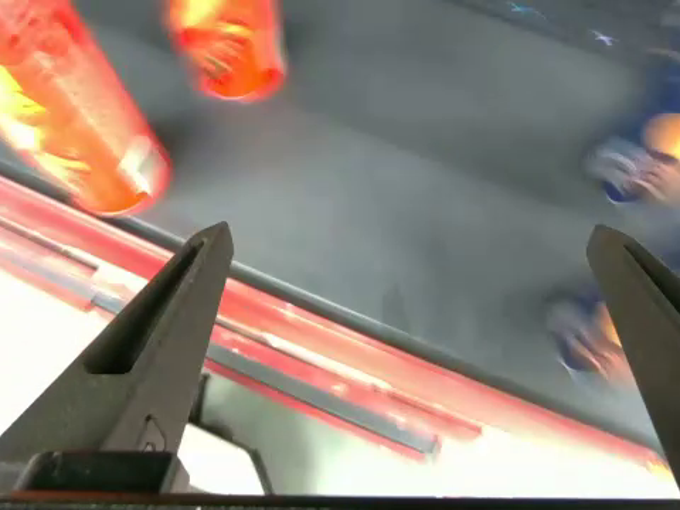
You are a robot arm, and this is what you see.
[request] Estimate the real-world distance between the surface at column 517, row 254 and the surface at column 653, row 461.
[reply] 14.6 cm
[request] Depth check: which is nearer the camera, the surface at column 78, row 417 or the surface at column 653, row 461?
[reply] the surface at column 78, row 417
[request] Is the surface at column 435, row 319 or is the surface at column 162, row 70 the farther one from the camera?
[reply] the surface at column 162, row 70
[request] What is the Euclidean distance between the surface at column 191, row 193 and the surface at column 391, row 71?
[reply] 17.8 cm
[request] please estimate depth for the surface at column 517, row 254
[reply] 30.2 cm
[request] Give the depth of the surface at column 191, row 193 relative to the camera.
[reply] 31.9 cm
